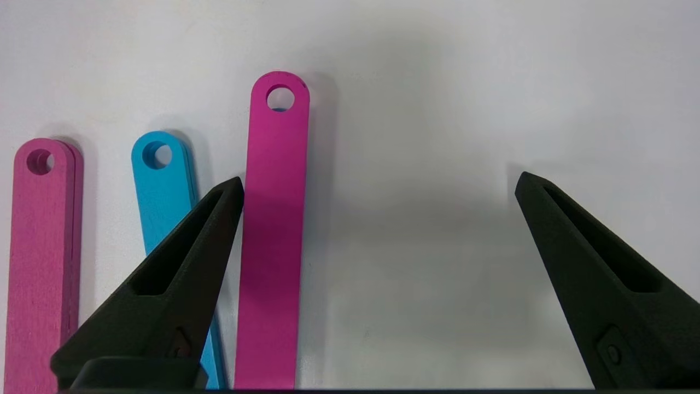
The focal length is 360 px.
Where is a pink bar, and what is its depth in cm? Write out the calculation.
Position in the image: (275, 170)
Opposite edges: (242, 229), (302, 232)
Size in pixels = √((302 − 242)² + (232 − 229)²) = 60 px
Actual size ≈ 1.9 cm
Distance = focal length × actual size / size in pixels = 360 × 1.9 / 60 = 11.4 cm
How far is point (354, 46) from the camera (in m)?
0.135
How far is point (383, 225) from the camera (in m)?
0.132
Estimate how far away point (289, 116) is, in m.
0.118
